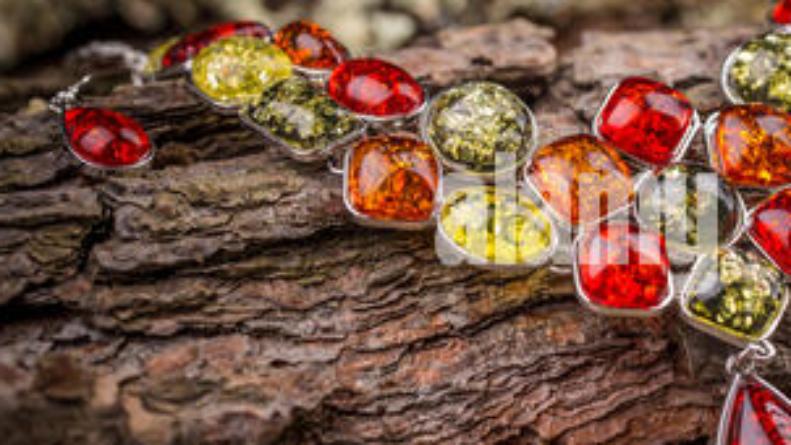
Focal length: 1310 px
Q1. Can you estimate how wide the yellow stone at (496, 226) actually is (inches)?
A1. About 0.4 inches across.

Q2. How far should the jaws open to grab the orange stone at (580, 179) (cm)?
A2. About 1.1 centimetres.

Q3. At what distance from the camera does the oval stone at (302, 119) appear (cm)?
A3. Its depth is about 16.8 centimetres.

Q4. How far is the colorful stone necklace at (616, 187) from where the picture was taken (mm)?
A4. About 166 millimetres.

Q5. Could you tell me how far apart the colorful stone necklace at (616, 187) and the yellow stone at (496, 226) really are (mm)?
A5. I'd say 17 millimetres.

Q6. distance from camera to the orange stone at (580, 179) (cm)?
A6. Around 16.5 centimetres.

